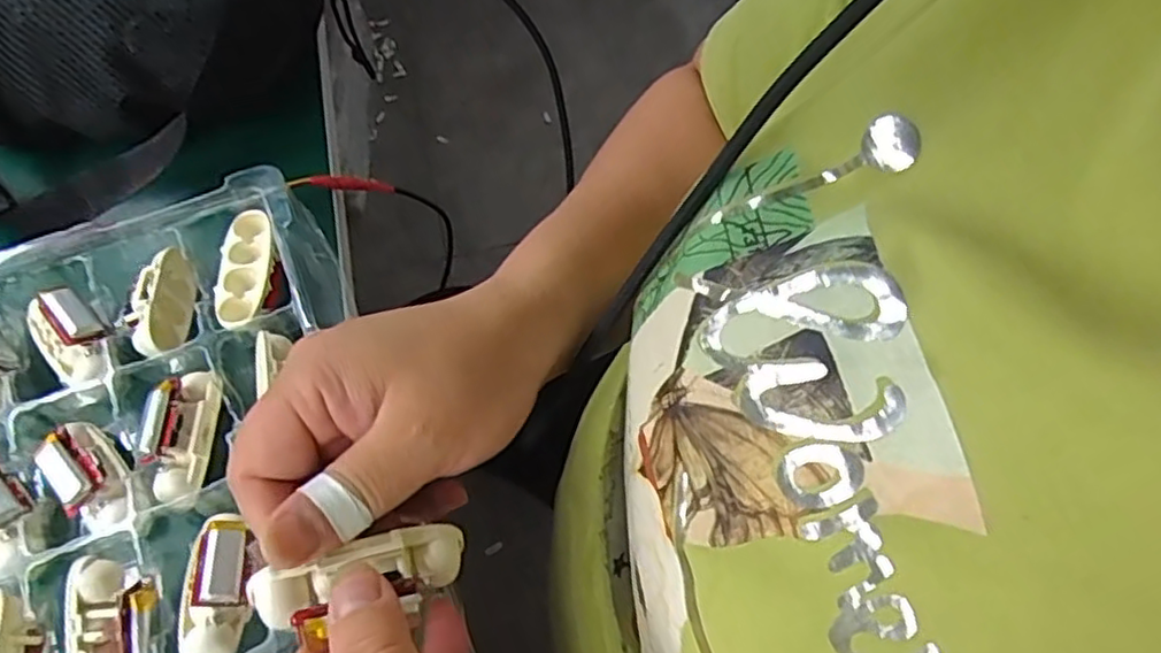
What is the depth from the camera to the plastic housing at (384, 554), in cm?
23.4
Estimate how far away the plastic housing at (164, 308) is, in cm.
36.5
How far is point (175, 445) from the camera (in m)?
0.320
